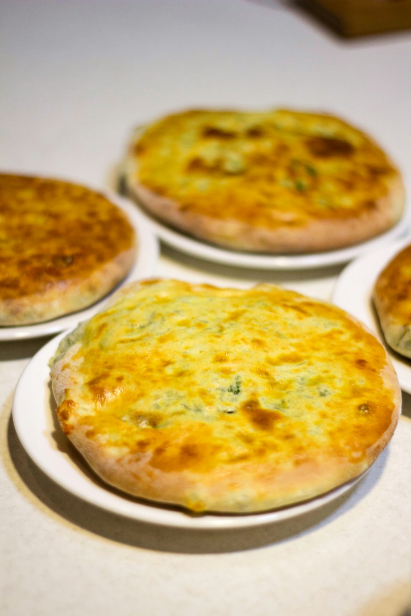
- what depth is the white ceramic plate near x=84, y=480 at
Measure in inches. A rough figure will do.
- About 24 inches.
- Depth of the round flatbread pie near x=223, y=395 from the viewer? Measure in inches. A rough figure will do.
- About 25 inches.
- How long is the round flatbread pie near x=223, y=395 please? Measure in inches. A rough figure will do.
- About 8 inches.
